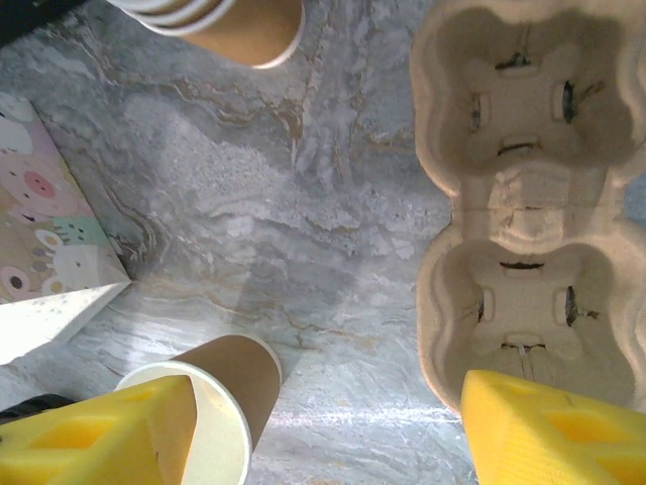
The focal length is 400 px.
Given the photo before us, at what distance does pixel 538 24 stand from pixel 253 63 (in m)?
0.177

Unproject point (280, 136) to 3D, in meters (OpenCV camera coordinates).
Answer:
(-0.032, -0.077, 0.286)

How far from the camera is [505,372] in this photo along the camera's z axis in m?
0.212

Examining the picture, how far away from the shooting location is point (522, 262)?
0.213 meters

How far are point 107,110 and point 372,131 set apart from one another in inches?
9.40

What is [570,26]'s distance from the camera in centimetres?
18.8

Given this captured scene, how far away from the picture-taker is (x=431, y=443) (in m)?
0.261

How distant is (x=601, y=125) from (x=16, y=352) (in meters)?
0.424

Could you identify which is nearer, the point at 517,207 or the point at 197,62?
the point at 517,207

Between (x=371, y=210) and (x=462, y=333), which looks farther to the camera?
(x=371, y=210)

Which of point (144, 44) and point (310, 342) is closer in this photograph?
point (310, 342)

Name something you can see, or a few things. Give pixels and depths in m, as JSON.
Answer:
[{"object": "pulp carrier", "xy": [525, 197], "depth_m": 0.175}]

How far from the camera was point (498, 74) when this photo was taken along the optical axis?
0.691 ft

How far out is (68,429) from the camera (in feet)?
0.230

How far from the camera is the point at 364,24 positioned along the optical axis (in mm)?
260

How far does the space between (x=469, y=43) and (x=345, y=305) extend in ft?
0.572

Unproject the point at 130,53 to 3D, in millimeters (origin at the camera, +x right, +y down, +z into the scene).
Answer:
(-163, -160, 329)

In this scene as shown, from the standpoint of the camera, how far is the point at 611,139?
17.3cm
